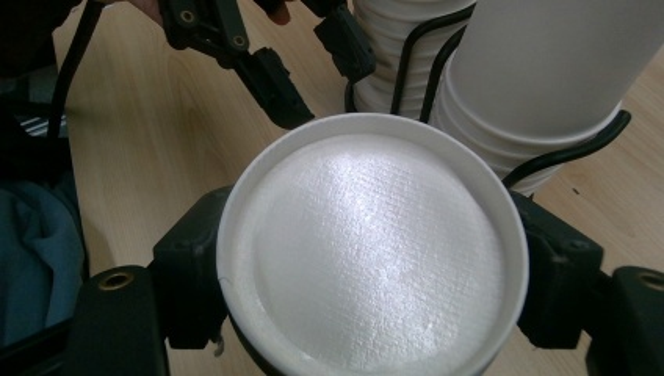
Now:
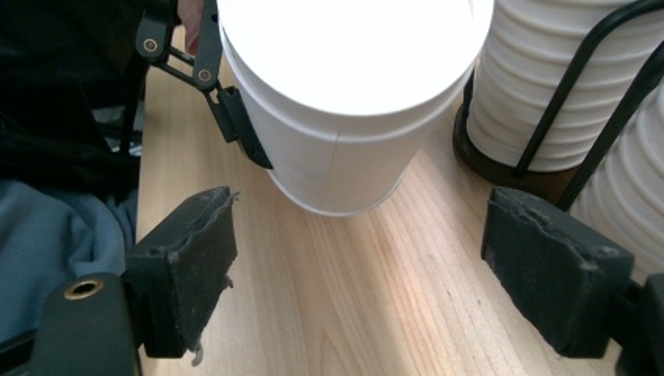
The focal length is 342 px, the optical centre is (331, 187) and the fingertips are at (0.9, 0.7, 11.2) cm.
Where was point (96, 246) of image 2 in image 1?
[46, 225]
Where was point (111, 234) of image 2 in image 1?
[59, 213]
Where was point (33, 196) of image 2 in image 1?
out of view
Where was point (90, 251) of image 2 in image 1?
[40, 229]
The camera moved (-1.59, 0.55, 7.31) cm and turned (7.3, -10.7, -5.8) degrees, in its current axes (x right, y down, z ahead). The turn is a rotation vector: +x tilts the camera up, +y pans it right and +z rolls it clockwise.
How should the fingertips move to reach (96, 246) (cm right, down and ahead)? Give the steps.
In image 1: (46, 225)
Lens distortion: small
Without the rotation = (46, 225) rotated by (-7.3, 10.7, 5.8) degrees = (133, 239)
Disparity in x = 133 - 96 = 37 px
Pixels from centre = 133 - 331 = -198 px
Depth = (focal length · move right - pixels from centre · move ahead) / disparity = (342 · (-1.59) - (-198) · 7.31) / 37 = (-543.78 - (-1447.38)) / 37 = 903.6 / 37 = 24.4 cm
Right of the camera ≈ -16.9 cm
Down from the camera ≈ 4.3 cm
From the fingertips = (right, down, depth) - fingertips = (-16.9, 4.3, 24.4) - (0.9, 0.7, 11.2) = (-17.8, 3.6, 13.2) cm
If I closed now, would that point be between the fingertips? no
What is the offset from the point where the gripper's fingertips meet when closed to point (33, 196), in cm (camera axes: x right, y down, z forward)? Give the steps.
In image 1: out of view, so can't triangulate
Estimated depth ≈ 24.6 cm
Right of the camera ≈ -21.7 cm
Down from the camera ≈ 0.7 cm
From the fingertips = (right, down, depth) - fingertips = (-21.7, 0.7, 24.6) - (0.9, 0.7, 11.2) = (-22.6, 0.0, 13.4) cm
If I closed now, would that point be between the fingertips? no
